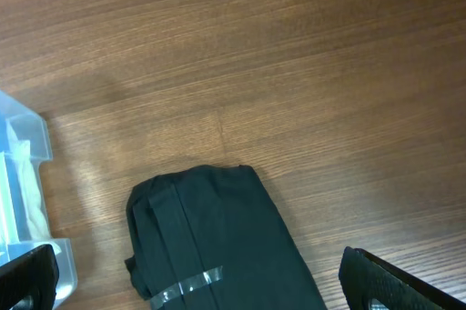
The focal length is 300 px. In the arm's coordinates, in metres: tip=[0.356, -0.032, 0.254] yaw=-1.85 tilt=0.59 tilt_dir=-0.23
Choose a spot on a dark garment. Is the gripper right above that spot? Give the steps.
Dark garment: pixel (205, 221)
Where the gripper would land: (214, 218)
Gap right in the image ≈ -0.009 m
Gap up in the image ≈ -0.002 m
Image right, in the arm's axes = (cos(yaw), sin(yaw)) = (cos(-1.85), sin(-1.85)) = (-0.276, -0.961)
Image up, in the arm's axes = (-sin(yaw), cos(yaw)) = (0.961, -0.276)
Move = gap right * image right + gap up * image up = -0.009 * (-0.276, -0.961) + (-0.002) * (0.961, -0.276) = (0.001, 0.009) m
New position = tip + move = (0.356, -0.032) + (0.001, 0.009) = (0.357, -0.023) m
Length of the move = sqrt(0.001^2 + 0.009^2) = 0.009 m
Lined up (within 0.02 m)? 0.009 < 0.02, so yes
